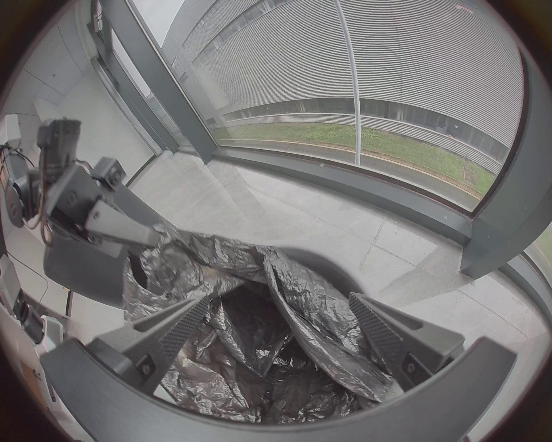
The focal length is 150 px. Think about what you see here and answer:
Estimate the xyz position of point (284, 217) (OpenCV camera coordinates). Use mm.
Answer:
(28, -16, 499)

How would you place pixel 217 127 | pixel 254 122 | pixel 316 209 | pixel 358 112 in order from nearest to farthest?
pixel 358 112 < pixel 316 209 < pixel 254 122 < pixel 217 127

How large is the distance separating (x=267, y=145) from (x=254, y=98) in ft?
0.76

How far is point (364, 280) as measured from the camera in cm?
31.2

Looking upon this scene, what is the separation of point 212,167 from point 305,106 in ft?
2.45

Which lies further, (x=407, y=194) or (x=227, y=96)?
(x=227, y=96)

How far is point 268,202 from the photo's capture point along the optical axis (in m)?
0.56

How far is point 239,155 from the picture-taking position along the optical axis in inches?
30.64

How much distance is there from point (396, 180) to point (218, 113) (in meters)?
0.86

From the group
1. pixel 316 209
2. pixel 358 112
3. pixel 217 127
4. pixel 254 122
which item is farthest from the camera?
pixel 217 127

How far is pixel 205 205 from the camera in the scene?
69.7 cm

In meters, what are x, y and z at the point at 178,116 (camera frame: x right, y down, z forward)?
(-0.599, -0.652, 0.697)

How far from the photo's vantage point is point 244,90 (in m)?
0.46

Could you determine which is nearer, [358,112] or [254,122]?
[358,112]

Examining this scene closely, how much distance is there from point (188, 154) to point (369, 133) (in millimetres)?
1721

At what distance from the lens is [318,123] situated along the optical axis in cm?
40.8

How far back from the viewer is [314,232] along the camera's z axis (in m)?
0.43

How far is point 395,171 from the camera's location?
1.151 ft

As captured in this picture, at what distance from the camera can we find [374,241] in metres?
0.35

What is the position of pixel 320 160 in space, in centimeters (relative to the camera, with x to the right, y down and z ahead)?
(16.3, -22.8, 51.4)

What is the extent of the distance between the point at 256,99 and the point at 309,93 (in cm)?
23.1

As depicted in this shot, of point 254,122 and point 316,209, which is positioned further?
point 254,122

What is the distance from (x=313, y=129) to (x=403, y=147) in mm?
279
